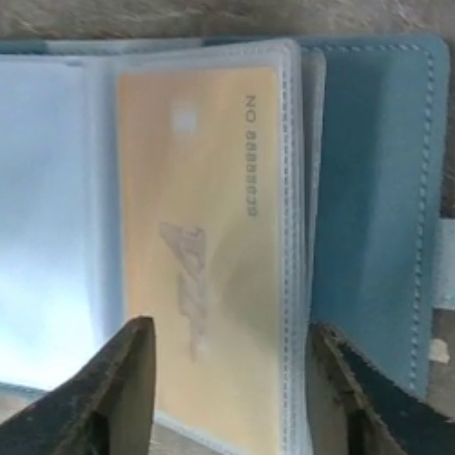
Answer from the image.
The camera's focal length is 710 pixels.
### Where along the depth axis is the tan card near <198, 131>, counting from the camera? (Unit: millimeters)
161 millimeters

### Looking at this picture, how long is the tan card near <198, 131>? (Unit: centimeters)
8.7 centimeters

